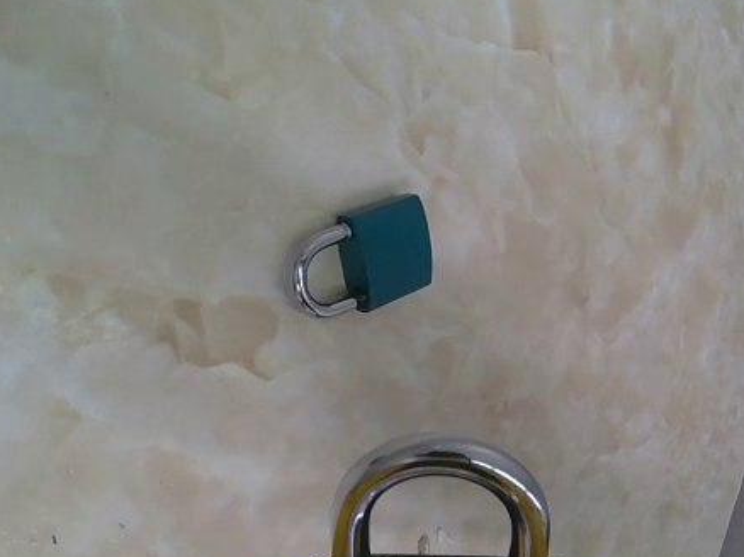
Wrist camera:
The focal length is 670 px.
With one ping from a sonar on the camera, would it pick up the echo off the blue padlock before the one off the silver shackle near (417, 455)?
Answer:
no
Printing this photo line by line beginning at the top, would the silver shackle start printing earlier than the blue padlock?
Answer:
no
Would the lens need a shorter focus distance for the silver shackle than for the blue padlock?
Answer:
yes
